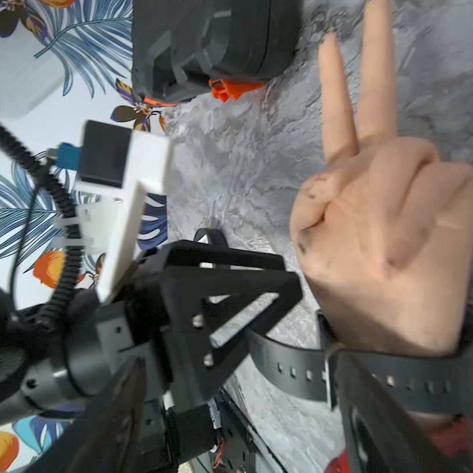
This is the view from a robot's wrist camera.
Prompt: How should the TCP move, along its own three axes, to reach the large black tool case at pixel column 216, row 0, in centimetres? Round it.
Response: left 2 centimetres / up 12 centimetres / forward 20 centimetres

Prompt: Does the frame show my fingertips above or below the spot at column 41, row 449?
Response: above

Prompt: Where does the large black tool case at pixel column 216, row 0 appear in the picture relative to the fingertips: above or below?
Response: above

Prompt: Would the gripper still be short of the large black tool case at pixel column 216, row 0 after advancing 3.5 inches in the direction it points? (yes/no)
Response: yes

